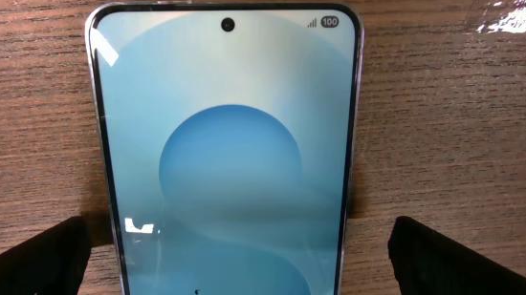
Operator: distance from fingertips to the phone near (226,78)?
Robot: About 4.8 centimeters from the phone near (226,78).
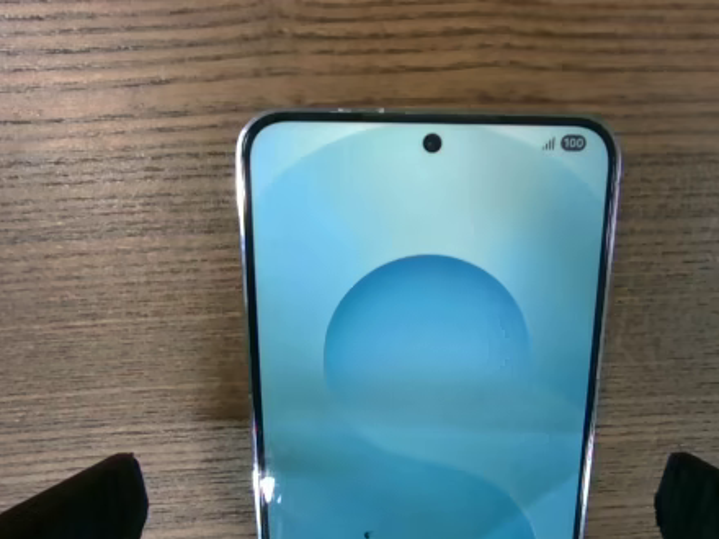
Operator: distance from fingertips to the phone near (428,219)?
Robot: About 4.8 centimeters from the phone near (428,219).
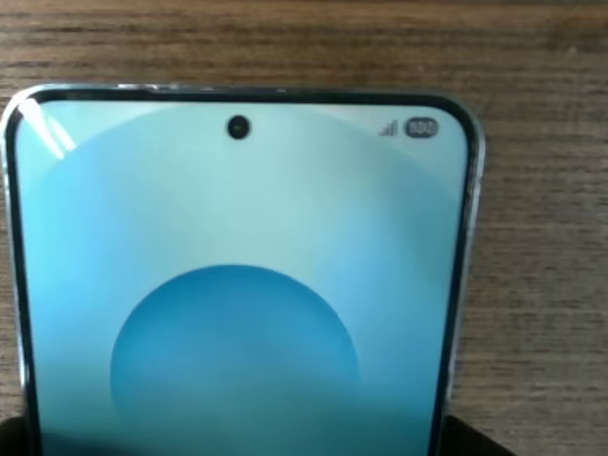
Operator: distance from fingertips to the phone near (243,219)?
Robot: About 4.4 centimeters from the phone near (243,219).
